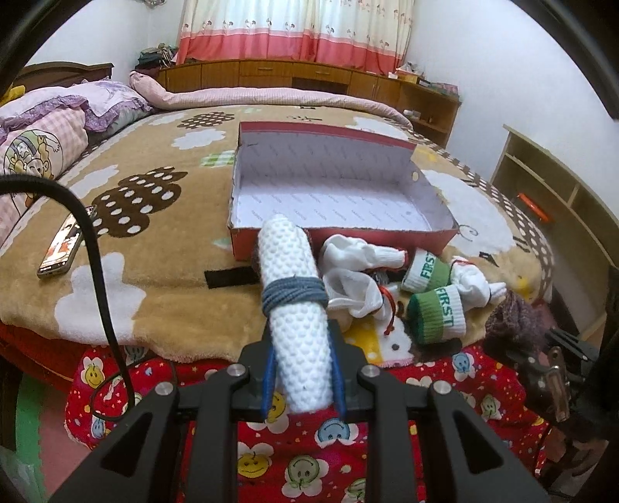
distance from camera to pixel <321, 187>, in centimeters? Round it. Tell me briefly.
Estimated at 34 centimeters.
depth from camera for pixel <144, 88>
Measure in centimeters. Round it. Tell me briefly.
Around 79 centimeters.
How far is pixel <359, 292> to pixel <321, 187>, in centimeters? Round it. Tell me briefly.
Looks like 21 centimeters.
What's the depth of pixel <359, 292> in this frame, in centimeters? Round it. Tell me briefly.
Depth: 18 centimeters.
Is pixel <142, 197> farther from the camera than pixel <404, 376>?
yes
